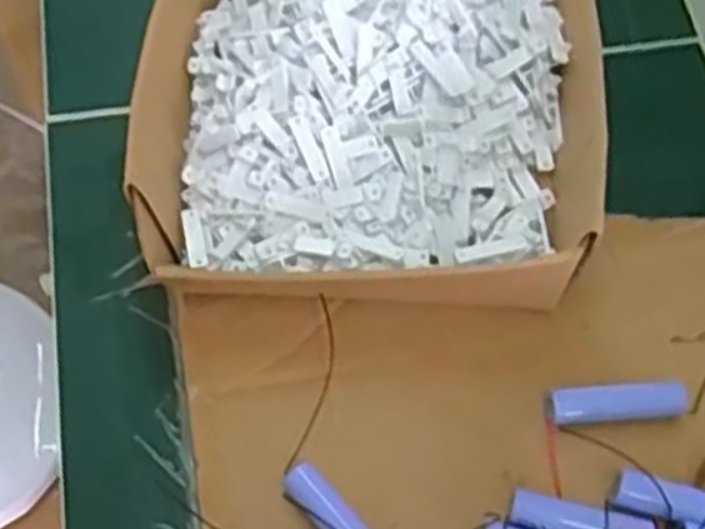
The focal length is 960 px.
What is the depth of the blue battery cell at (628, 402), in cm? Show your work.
Opposite edges: (548, 410), (690, 397)
Actual size ≈ 7.1 cm
Size in pixels = √((690 − 548)² + (410 − 397)²) = 143 px
Depth = focal length × actual size ÷ size in pixels = 960 × 7.1 ÷ 143 = 47.7 cm
